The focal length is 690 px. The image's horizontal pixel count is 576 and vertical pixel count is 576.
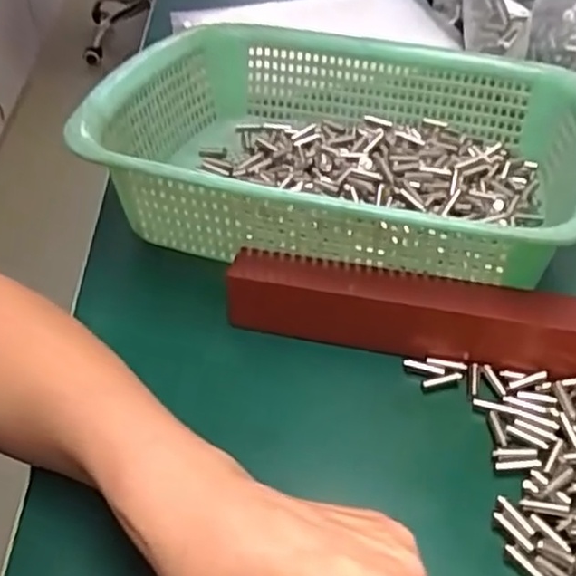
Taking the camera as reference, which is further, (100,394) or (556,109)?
(556,109)

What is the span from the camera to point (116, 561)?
280 mm

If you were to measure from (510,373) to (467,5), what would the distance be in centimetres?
41.5

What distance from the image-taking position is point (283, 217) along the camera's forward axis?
362 millimetres

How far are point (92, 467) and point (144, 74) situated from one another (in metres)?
0.29

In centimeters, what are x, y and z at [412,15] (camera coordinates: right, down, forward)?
(12.5, -27.1, 69.7)

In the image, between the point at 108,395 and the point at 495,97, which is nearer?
the point at 108,395

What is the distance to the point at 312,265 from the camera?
0.37 meters

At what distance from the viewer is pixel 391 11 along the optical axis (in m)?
0.71

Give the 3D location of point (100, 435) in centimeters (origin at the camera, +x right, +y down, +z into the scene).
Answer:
(-6.9, 5.5, 25.8)

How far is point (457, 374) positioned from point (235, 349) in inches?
4.84

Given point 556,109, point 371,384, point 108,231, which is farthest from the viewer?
point 556,109

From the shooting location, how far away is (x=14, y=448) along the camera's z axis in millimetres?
308

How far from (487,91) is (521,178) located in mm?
67

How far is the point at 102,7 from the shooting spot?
2.44m

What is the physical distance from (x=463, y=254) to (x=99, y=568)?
26.2 centimetres

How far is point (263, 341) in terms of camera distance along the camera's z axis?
0.39 metres

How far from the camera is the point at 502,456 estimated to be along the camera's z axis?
31.4 cm

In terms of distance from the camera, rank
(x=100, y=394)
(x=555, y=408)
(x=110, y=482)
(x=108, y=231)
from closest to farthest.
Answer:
(x=110, y=482) < (x=100, y=394) < (x=555, y=408) < (x=108, y=231)

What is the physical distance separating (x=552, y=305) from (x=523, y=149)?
0.19 m

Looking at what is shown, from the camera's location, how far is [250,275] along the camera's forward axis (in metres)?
0.36

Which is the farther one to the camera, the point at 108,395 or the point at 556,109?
the point at 556,109

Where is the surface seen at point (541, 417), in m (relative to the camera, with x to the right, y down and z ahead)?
(0.124, 0.063, 0.330)
